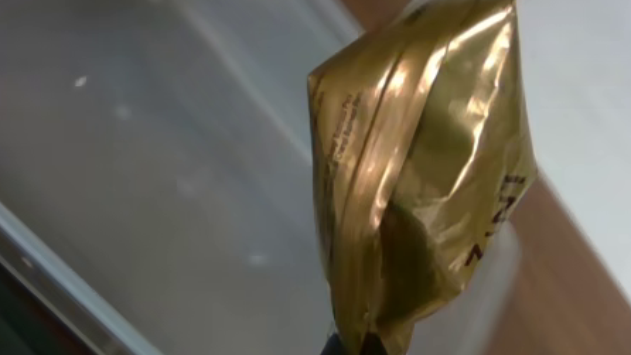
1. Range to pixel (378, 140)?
About 8.1 cm
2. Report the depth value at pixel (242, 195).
About 31.8 cm
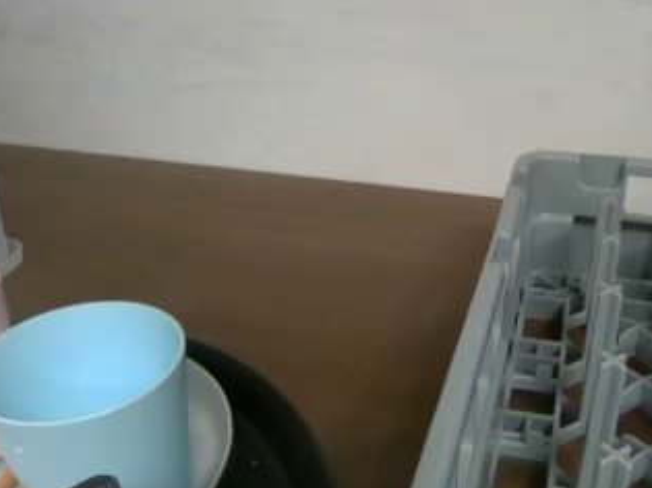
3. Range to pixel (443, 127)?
About 61.2 cm
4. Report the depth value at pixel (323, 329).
About 44.6 cm
